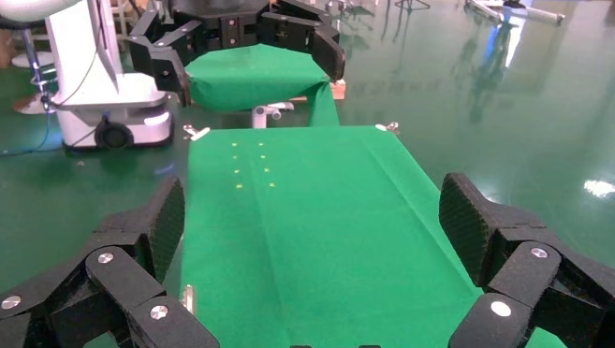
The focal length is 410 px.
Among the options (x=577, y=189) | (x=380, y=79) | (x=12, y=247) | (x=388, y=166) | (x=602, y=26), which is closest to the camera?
(x=388, y=166)

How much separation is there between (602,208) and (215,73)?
179.3 cm

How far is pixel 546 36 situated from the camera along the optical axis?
3.937 metres

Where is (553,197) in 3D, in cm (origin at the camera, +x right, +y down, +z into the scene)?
(113.9, 10.9, 194.3)

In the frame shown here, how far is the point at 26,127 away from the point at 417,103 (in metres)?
2.321

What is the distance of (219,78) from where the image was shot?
1.462 metres

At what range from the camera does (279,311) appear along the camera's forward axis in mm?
658

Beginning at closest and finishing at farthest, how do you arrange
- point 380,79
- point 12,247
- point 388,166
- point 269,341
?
point 269,341
point 388,166
point 12,247
point 380,79

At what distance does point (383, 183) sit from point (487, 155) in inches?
58.34

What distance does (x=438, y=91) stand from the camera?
2.856 meters

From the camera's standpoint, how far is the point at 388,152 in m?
1.072

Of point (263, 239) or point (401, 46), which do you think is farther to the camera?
point (401, 46)

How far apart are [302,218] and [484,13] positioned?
4.572 meters

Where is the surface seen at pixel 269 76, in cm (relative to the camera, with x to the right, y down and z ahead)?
(-14.3, -36.2, 149.4)

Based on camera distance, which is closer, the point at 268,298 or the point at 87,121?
the point at 268,298

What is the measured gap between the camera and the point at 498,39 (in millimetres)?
3815

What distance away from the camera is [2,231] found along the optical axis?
4.903ft

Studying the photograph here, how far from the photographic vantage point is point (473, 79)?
3050 mm

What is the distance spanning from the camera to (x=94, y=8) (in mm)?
1732

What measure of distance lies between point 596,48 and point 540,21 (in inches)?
31.28

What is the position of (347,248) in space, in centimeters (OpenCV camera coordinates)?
(7.5, 14.1, 78.4)

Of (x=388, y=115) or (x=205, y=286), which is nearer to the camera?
(x=205, y=286)

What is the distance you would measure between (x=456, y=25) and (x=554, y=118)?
192.0cm
